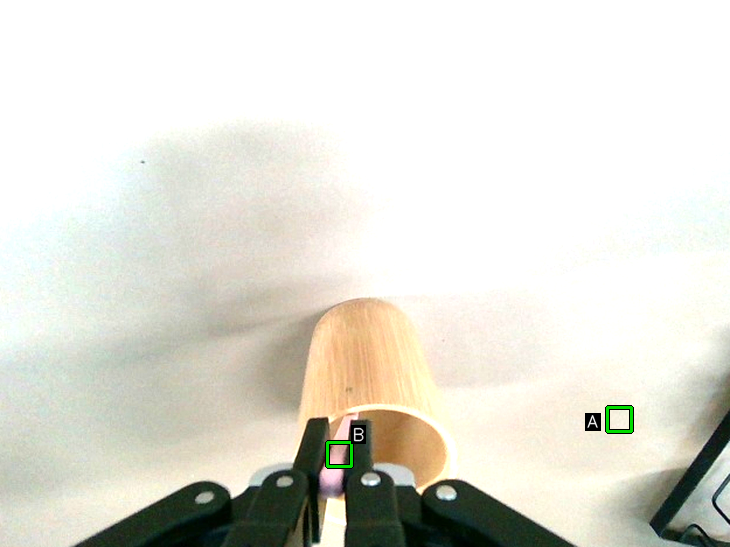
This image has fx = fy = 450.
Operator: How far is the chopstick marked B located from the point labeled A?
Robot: Roughly 0.324 meters
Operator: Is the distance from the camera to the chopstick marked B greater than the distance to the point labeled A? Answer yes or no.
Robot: No
